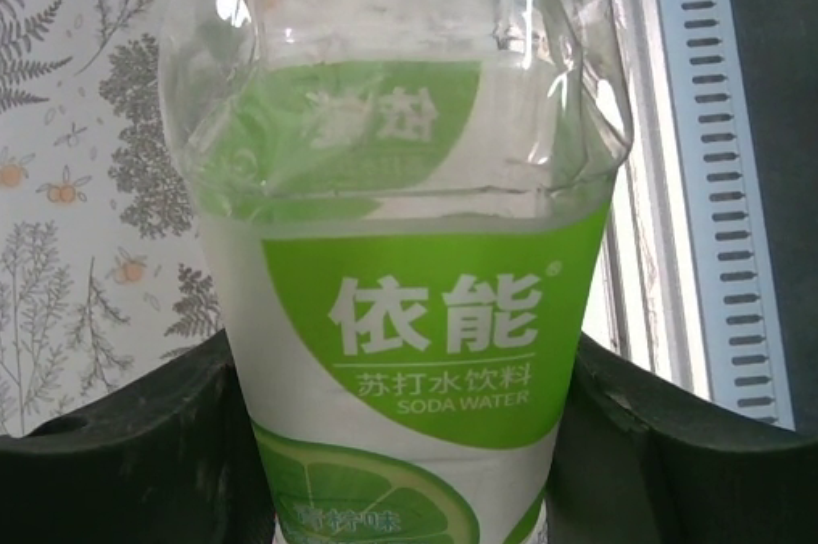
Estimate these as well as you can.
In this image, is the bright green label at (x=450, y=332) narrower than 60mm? yes
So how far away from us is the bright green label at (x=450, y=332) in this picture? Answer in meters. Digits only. 0.081
